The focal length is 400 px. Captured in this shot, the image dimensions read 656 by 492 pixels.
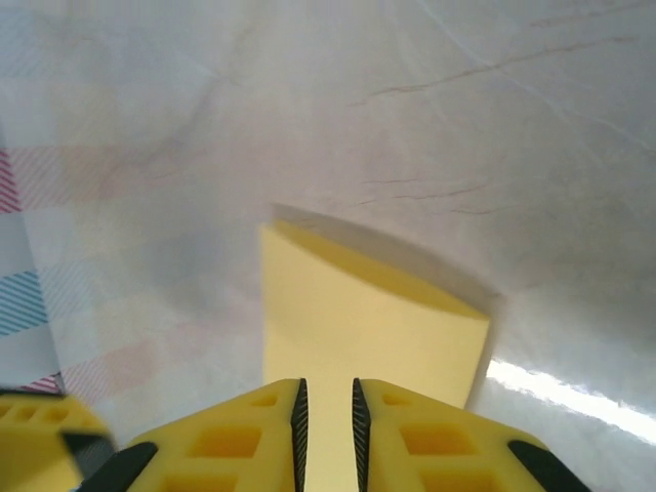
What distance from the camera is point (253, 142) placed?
0.17 metres

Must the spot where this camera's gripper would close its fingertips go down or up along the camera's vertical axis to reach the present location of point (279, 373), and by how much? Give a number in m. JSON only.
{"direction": "down", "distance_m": 0.025}

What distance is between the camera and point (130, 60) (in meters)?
0.22

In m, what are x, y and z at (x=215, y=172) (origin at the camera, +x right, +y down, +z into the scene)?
(-0.051, -0.035, 0.191)

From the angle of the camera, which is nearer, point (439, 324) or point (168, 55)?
point (439, 324)

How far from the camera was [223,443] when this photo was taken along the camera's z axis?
0.07 meters

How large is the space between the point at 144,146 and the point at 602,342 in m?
0.24

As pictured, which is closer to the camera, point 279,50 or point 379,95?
point 379,95

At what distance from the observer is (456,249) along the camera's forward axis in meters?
0.12

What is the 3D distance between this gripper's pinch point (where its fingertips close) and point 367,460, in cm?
2.3

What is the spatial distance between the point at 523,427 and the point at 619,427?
0.079 ft

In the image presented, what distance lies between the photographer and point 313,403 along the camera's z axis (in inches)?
7.16

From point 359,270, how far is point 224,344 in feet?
0.38

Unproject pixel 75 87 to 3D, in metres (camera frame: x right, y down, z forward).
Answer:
(-0.178, -0.115, 0.287)

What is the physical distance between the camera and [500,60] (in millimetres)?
97

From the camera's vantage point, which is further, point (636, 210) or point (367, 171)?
point (367, 171)

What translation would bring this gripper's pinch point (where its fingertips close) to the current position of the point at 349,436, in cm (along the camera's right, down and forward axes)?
(0.9, 4.5, 7.7)

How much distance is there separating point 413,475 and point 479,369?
0.07m

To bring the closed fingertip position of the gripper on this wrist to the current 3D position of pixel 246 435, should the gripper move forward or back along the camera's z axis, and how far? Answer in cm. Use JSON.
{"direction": "back", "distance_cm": 2.3}

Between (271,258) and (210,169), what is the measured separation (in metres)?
0.06

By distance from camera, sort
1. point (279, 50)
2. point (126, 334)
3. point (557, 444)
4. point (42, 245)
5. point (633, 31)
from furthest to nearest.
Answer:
point (42, 245)
point (126, 334)
point (279, 50)
point (557, 444)
point (633, 31)

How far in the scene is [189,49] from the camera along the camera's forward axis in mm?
182

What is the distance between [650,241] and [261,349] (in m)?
0.16

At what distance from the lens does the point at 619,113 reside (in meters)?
0.08

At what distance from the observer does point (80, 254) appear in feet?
1.24

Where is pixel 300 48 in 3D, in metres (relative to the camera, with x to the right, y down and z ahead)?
(-0.008, -0.069, 0.138)

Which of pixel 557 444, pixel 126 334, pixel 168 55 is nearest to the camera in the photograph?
pixel 557 444
